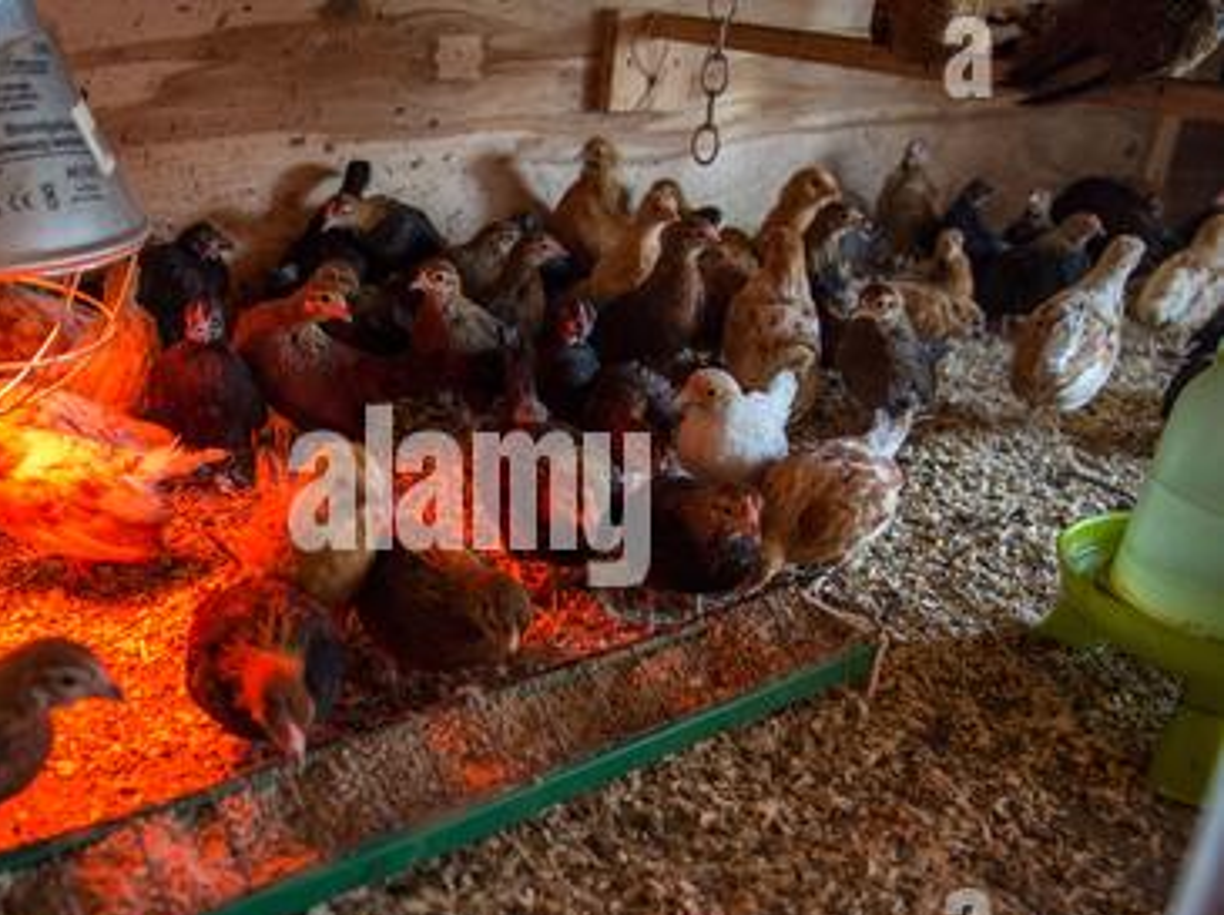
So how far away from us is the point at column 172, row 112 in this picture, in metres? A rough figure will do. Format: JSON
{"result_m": 1.48}
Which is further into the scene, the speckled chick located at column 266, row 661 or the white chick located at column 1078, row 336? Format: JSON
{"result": "white chick"}
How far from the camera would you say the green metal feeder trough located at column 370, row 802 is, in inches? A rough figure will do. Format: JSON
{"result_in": 39}
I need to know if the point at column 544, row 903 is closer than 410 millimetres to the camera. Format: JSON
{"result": false}
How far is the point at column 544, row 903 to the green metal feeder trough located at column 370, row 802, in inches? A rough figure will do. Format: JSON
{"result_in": 4}
